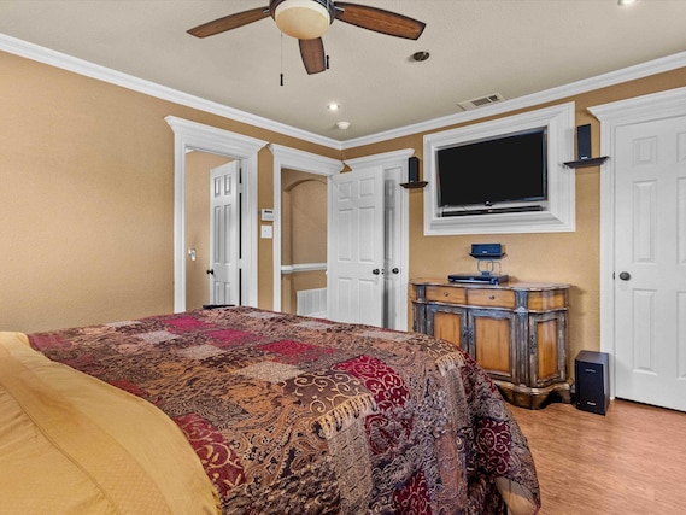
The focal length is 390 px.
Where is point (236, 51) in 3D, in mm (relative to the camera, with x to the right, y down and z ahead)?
(-718, -1401, 2692)

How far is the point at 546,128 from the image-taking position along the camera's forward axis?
11.0 ft

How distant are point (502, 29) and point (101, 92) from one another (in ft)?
9.39

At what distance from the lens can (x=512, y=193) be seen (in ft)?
11.4

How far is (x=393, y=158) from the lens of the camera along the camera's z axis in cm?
447

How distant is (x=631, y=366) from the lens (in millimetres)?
2956

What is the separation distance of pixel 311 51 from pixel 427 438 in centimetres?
188

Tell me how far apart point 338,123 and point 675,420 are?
3.80m

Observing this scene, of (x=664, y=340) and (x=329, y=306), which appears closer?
(x=664, y=340)

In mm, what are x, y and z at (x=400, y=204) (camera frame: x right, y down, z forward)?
(661, -602, 4428)

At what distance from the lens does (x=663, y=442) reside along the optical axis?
7.61ft

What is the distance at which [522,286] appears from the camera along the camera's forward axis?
9.86ft

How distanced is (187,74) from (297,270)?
307 centimetres

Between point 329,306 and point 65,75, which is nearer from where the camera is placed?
point 65,75

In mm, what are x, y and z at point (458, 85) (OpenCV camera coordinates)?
(954, -1418, 3192)

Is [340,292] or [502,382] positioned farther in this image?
[340,292]

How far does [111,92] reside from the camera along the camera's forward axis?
120 inches

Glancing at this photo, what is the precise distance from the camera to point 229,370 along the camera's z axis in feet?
3.97

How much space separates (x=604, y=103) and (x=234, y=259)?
363cm

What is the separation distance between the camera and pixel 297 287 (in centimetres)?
566

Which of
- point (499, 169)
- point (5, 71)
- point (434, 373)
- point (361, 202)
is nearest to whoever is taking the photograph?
point (434, 373)

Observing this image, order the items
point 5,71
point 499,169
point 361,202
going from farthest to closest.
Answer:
point 361,202
point 499,169
point 5,71

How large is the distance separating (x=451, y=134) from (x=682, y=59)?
1817 millimetres
